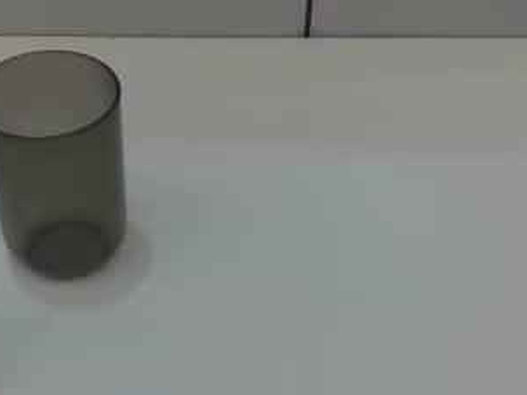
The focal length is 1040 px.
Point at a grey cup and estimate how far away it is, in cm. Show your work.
Position in the image: (44, 107)
Opposite edges: (42, 51), (54, 277)
Apparent size = sqrt((54 - 42)**2 + (277 - 51)**2) = 226 px
Real size ~ 11.1 cm
Distance = focal length * real size / apparent size = 1040 * 11.1 / 226 = 51.1 cm
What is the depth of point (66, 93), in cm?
51.3
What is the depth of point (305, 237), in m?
0.552
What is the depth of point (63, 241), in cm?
51.2
